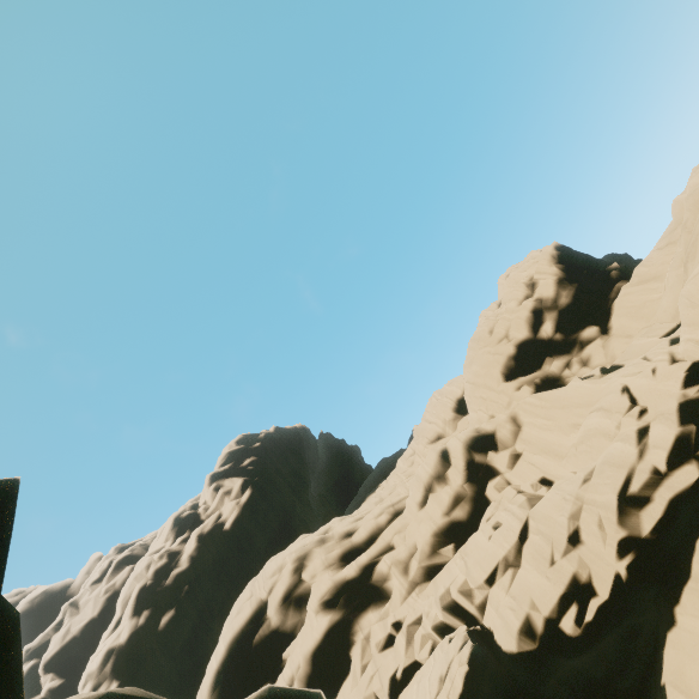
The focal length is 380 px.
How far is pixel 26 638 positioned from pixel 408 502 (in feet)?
266

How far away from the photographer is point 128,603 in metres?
42.1

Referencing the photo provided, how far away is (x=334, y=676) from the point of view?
67.8 feet

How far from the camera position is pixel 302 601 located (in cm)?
2464

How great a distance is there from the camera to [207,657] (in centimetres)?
3768

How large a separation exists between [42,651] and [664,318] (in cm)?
8334

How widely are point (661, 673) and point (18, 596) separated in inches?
4240

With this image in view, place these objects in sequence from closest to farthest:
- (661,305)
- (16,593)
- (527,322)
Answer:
1. (661,305)
2. (527,322)
3. (16,593)

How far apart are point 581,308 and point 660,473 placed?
16.5 meters

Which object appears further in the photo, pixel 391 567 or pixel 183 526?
pixel 183 526

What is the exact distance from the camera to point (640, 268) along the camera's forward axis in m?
23.2

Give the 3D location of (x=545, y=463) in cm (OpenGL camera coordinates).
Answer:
(958, -563, -1840)

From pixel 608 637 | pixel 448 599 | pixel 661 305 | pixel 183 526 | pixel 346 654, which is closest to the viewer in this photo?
pixel 608 637

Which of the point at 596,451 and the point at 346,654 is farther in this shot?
the point at 346,654

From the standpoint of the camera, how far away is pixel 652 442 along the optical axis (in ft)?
39.1

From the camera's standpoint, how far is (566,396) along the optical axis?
18746mm

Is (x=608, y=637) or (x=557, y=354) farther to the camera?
(x=557, y=354)

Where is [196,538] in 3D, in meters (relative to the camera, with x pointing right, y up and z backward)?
(-17.88, -22.24, -44.61)

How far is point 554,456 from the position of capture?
1810 cm

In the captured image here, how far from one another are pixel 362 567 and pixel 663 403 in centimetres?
1821

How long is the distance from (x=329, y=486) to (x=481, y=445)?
47047 mm

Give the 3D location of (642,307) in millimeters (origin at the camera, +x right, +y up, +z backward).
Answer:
(16622, 2358, -21547)

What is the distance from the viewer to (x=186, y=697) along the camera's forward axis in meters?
35.8
